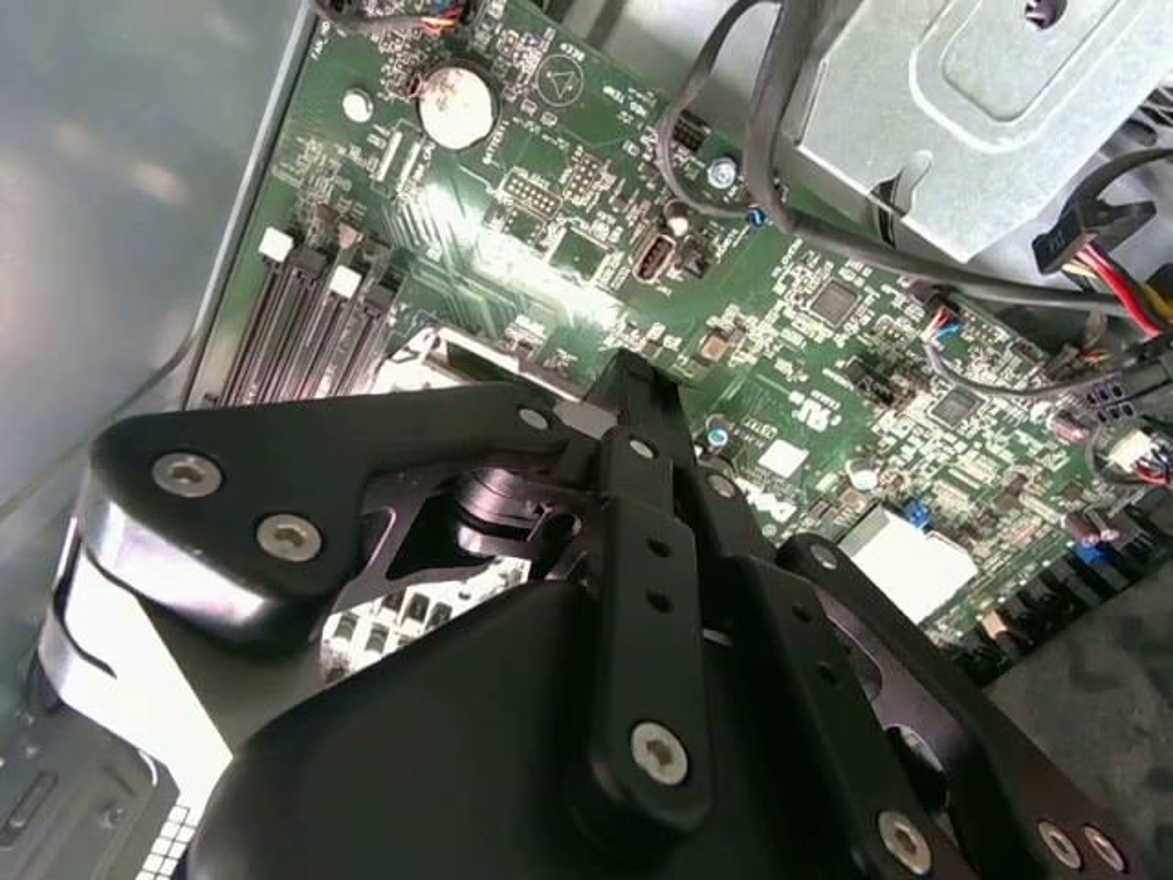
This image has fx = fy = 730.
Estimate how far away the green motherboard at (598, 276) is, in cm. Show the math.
Physical size ≈ 25.5 cm
Opposite edges: (266, 172), (1044, 417)
Size in the image = √((1044 − 266)² + (417 − 172)²) = 816 px
Distance from the camera = focal length × physical size / size in the image = 730 × 25.5 / 816 = 22.8 cm
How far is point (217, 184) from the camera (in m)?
0.184
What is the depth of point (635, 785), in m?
0.061
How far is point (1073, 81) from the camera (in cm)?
11.4
